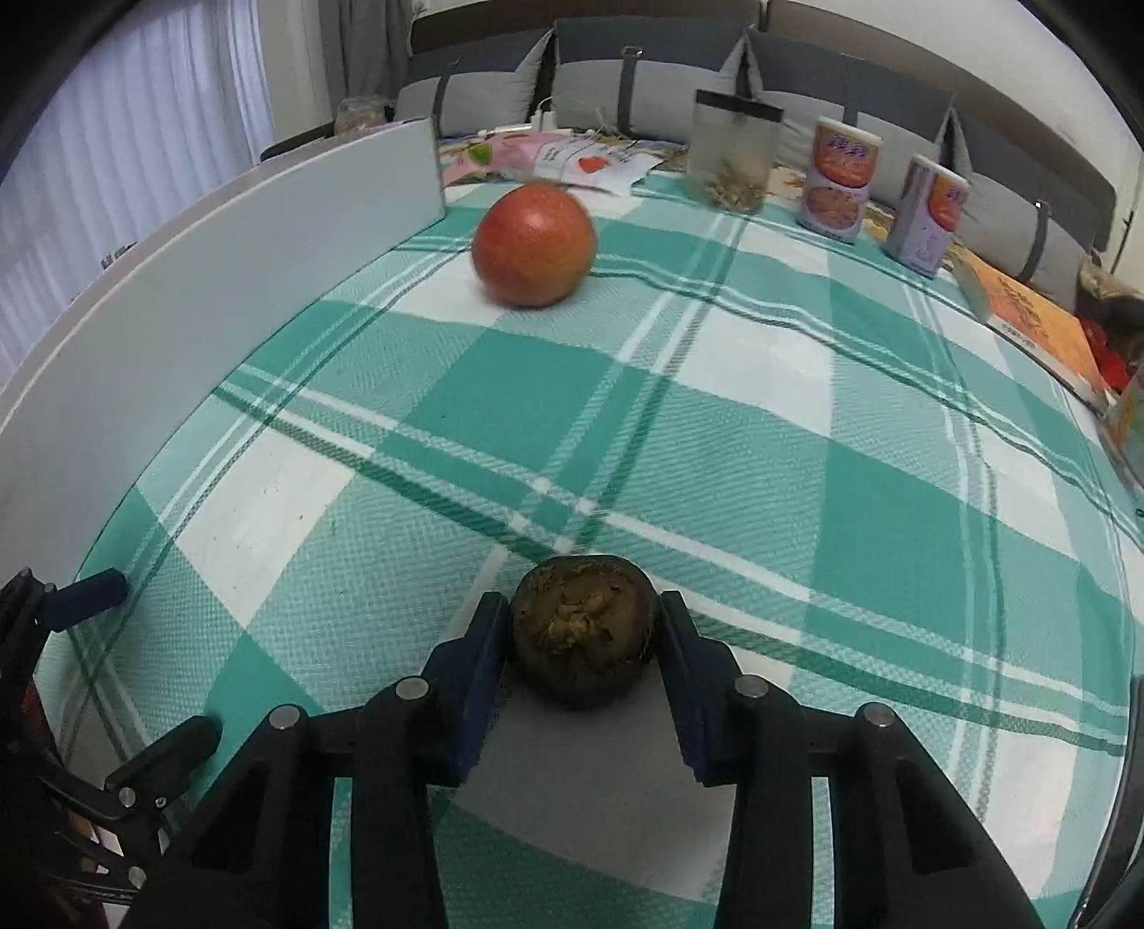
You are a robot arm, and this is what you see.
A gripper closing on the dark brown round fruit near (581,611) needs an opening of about 3.4 cm.
